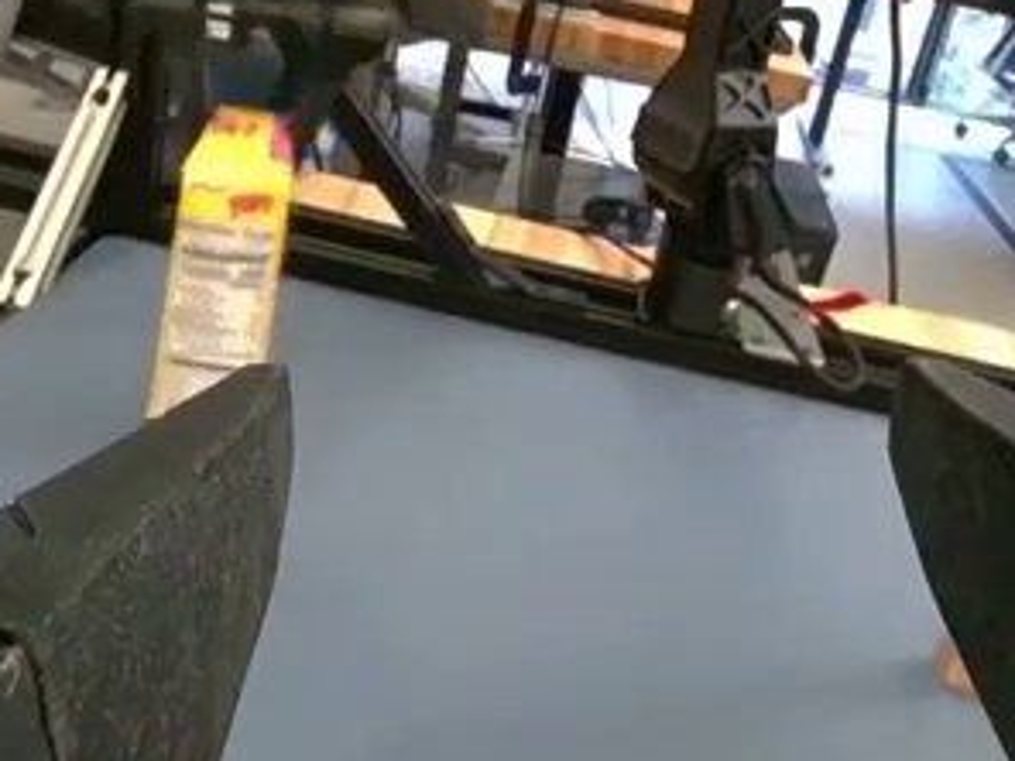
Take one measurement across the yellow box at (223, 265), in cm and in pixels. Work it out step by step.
Actual span: about 4.5 cm
Opposite edges: (170, 258), (279, 274)
Apparent span = sqrt((279 - 170)^2 + (274 - 258)^2) = 110 px
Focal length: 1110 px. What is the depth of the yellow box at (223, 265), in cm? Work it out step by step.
Depth = focal length * actual span / apparent span = 1110 * 4.5 / 110 = 45.4 cm
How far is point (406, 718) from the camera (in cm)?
39.6
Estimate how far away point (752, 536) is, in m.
0.54
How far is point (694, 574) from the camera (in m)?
0.50
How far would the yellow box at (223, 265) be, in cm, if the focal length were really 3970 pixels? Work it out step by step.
Depth = focal length * actual span / apparent span = 3970 * 4.5 / 110 = 162.4 cm
